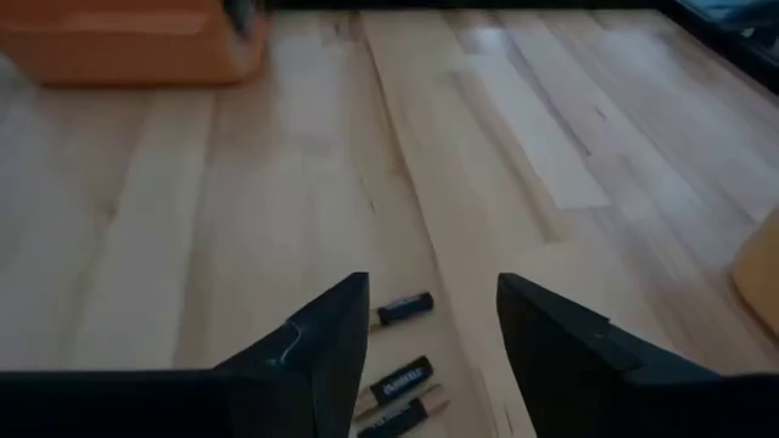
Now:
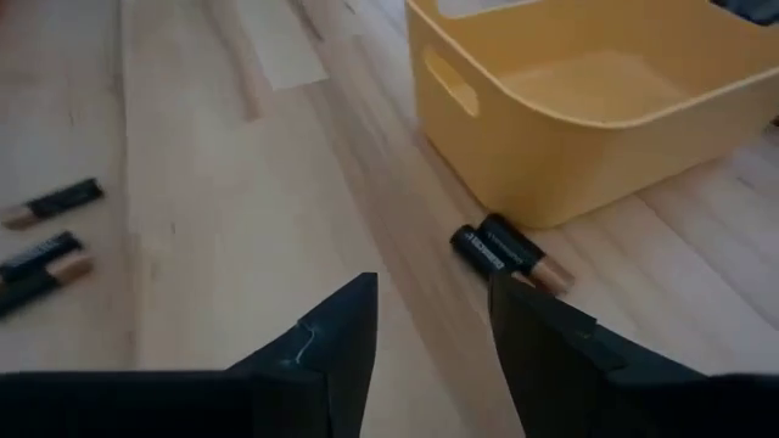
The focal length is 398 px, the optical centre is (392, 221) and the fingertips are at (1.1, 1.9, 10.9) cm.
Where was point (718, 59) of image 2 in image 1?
out of view
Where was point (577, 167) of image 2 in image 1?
out of view
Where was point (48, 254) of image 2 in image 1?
[413, 383]
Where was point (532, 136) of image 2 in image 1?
out of view
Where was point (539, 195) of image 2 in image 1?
out of view
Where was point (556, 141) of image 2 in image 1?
out of view
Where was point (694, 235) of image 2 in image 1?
out of view
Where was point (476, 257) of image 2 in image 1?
out of view
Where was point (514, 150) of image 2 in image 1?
out of view
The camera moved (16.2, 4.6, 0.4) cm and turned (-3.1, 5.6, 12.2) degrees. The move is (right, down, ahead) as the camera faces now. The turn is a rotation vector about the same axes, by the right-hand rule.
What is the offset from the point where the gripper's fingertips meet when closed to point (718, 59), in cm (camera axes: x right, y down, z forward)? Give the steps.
In image 1: out of view, so can't triangulate
Estimated depth: about 24.0 cm
Right of the camera: about 19.9 cm
Down from the camera: about -9.9 cm
From the fingertips = (right, down, depth) - fingertips = (19.9, -9.9, 24.0) - (1.1, 1.9, 10.9) = (18.8, -11.8, 13.1) cm
Between the fingers? no
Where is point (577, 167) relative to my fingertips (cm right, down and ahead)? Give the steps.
In image 1: out of view, so can't triangulate
Estimated depth: about 14.9 cm
Right of the camera = (x - centre x) * depth / focal length = (577 - 392) * 14.9 / 398 = 6.9 cm
Down from the camera = (y - centre y) * depth / focal length = (167 - 221) * 14.9 / 398 = -2.0 cm
From the fingertips = (right, down, depth) - fingertips = (6.9, -2.0, 14.9) - (1.1, 1.9, 10.9) = (5.8, -3.9, 4.0) cm
Between the fingers? no
